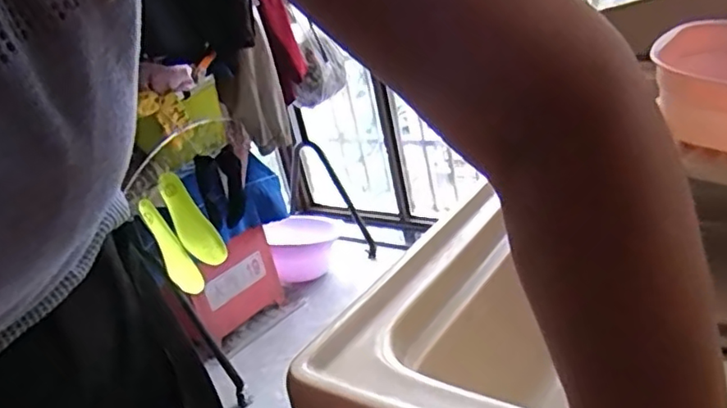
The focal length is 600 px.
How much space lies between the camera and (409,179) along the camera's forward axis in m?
2.385

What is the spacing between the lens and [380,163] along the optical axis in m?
2.428

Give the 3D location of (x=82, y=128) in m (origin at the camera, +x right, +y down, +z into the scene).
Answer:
(-0.112, -0.030, 0.238)

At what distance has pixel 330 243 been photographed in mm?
2227

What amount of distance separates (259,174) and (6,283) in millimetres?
1603

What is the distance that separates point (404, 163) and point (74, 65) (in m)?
2.178

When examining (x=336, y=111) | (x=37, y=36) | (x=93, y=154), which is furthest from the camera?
(x=336, y=111)

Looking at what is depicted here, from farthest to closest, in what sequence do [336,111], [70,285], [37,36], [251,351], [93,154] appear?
[336,111]
[251,351]
[70,285]
[93,154]
[37,36]

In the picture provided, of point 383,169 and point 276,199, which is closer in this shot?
point 276,199

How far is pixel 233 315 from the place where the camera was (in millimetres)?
1899

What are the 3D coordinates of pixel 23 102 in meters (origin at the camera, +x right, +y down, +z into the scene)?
(-0.123, -0.037, 0.215)

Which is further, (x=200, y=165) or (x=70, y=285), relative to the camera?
(x=200, y=165)

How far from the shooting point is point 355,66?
238.8cm

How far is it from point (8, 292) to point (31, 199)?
0.042 meters

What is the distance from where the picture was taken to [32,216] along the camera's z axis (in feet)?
0.766

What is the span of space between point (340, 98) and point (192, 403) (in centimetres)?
199.0

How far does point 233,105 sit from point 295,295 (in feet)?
2.525

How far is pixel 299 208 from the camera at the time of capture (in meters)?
2.595

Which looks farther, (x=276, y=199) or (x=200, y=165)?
(x=276, y=199)

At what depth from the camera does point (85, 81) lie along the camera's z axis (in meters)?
0.233

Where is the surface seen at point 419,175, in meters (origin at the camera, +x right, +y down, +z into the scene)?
(0.223, -0.112, 2.364)

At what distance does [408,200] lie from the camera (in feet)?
7.787

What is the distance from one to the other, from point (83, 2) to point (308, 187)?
2.359 meters
